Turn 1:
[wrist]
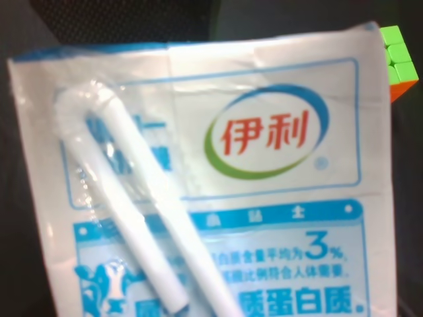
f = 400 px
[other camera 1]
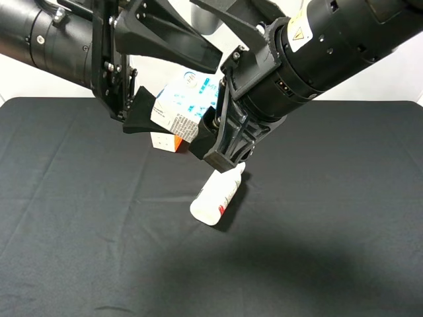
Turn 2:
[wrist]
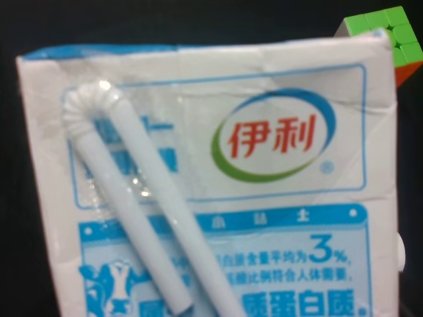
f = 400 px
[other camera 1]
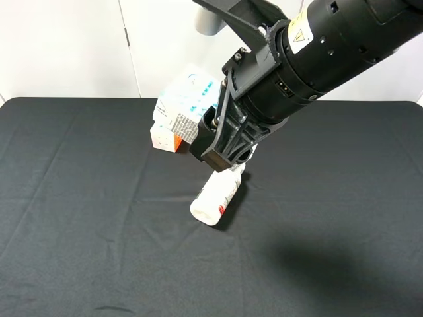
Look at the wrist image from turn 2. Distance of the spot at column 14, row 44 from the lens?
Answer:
About 38.3 cm.
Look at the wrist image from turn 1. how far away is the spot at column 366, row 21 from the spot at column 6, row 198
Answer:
About 42.9 cm.
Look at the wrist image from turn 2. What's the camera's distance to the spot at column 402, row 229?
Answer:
About 39.3 cm.
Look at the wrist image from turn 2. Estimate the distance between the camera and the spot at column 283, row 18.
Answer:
About 41.9 cm.
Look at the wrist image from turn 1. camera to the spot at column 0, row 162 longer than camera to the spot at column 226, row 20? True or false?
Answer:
False.
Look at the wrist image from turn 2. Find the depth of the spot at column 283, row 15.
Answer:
About 42.0 cm.
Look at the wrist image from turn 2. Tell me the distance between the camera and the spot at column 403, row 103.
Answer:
About 43.4 cm.
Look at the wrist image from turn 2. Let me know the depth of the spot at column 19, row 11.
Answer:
About 39.1 cm.
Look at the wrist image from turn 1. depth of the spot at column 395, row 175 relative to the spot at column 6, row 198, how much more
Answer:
About 6.0 cm.
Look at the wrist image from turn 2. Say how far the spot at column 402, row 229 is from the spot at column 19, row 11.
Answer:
About 42.5 cm.
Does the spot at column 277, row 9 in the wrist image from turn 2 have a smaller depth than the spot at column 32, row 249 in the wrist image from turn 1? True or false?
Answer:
False.
